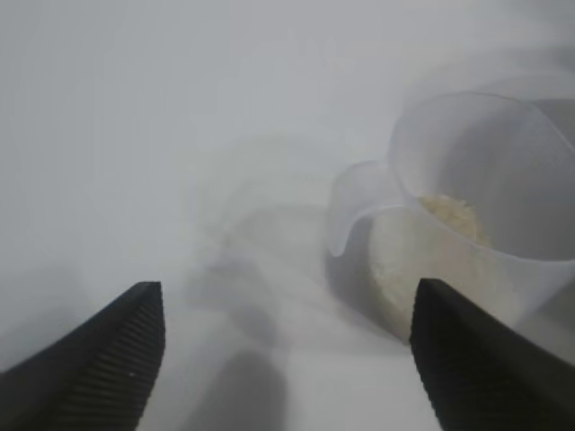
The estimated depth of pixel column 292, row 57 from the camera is 319 millimeters.
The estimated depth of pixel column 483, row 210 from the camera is 225 millimeters.
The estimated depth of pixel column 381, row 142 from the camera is 273 millimeters.
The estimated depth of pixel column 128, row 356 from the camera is 99 millimeters.
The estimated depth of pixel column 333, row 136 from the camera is 272 millimeters.
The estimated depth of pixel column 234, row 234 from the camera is 225 millimeters.
